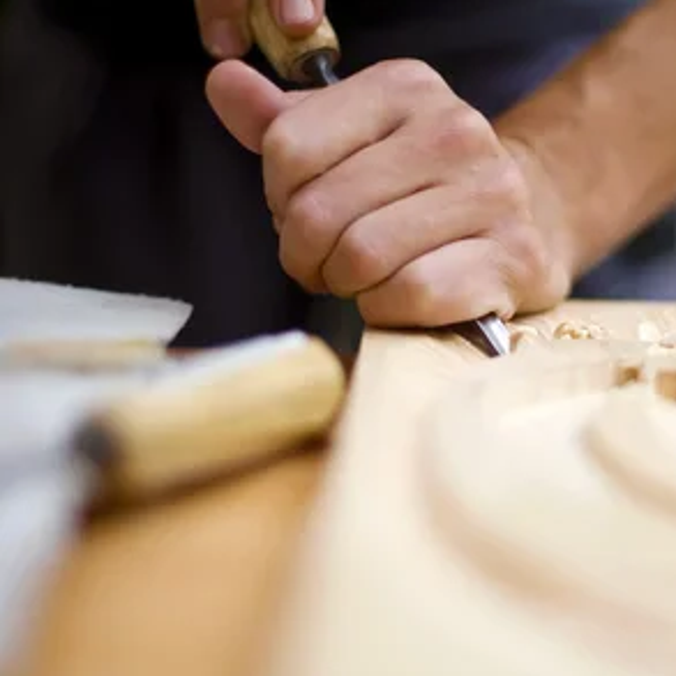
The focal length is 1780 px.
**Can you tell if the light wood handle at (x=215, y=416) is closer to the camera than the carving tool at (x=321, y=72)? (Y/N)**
Y.

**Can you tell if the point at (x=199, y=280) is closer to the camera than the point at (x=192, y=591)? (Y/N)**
N.

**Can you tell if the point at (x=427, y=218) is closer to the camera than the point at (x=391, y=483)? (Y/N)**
N.

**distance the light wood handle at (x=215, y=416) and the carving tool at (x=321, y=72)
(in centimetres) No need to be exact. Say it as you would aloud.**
Nineteen centimetres.

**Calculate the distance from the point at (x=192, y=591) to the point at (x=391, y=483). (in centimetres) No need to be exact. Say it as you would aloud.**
Six centimetres.

